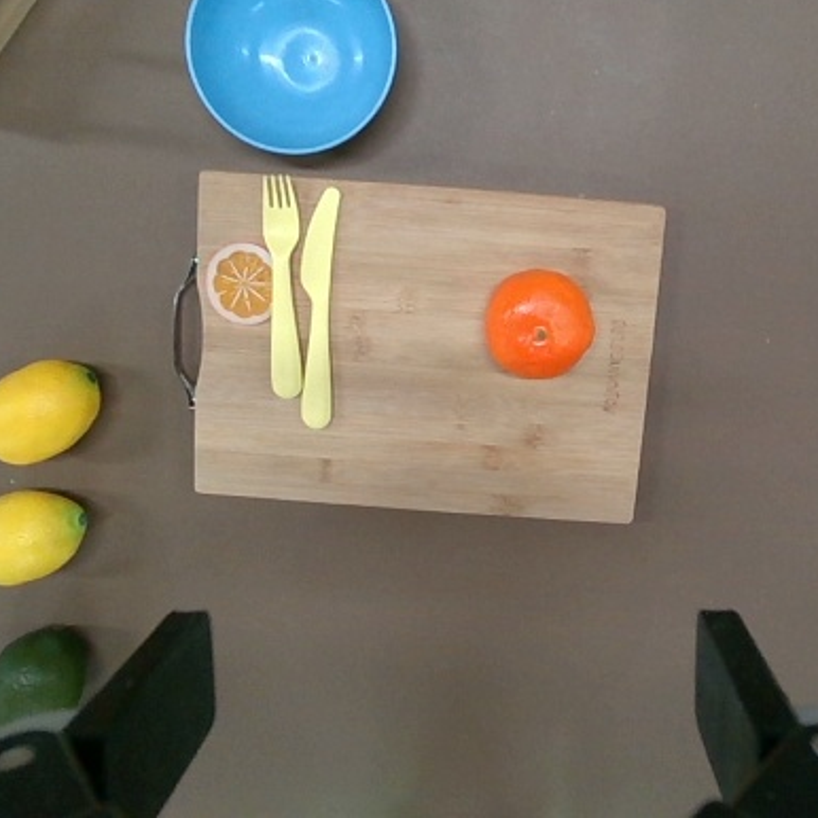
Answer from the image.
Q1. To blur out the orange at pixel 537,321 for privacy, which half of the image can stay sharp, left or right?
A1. left

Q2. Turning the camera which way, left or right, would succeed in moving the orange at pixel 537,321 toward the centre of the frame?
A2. right

